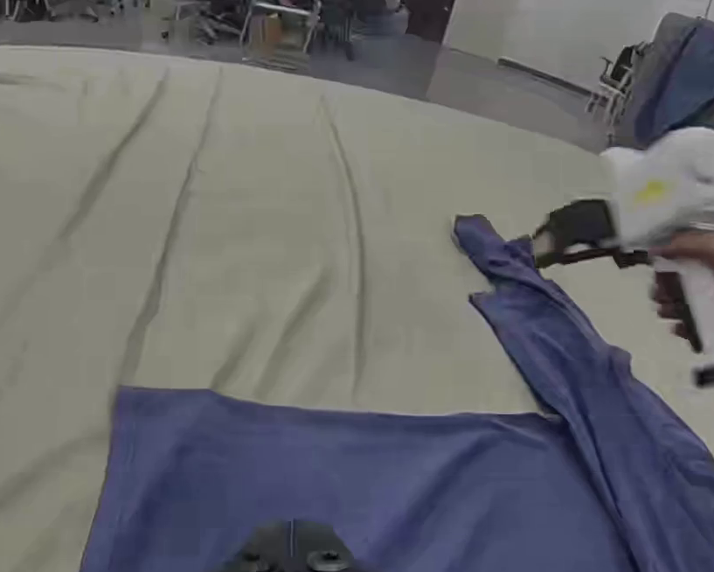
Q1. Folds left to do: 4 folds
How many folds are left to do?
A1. There are 4 folds left to do.

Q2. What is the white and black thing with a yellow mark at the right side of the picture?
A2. It is a hand-held gripper, with a person's hand holding it.

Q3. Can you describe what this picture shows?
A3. A blue garment lies partly folded on a pale, wrinkled cloth surface while a hand-held gripper works at its right side, with chairs in the room behind.

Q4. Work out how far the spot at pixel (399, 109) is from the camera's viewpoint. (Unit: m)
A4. 1.150 m

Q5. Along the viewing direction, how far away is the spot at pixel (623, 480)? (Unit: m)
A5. 0.393 m

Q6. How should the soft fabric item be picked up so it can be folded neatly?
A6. Pinch an edge and lift gently.

